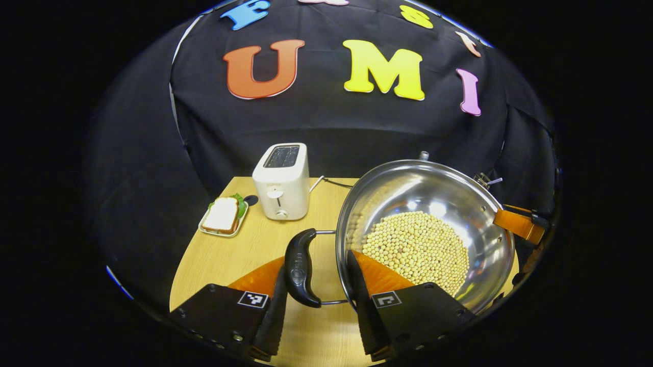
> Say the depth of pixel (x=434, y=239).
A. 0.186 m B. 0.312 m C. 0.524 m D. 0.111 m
A
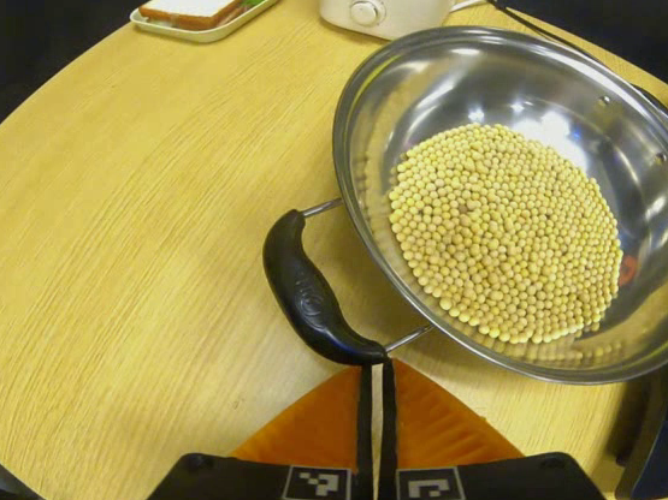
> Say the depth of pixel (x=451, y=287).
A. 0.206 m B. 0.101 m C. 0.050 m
A
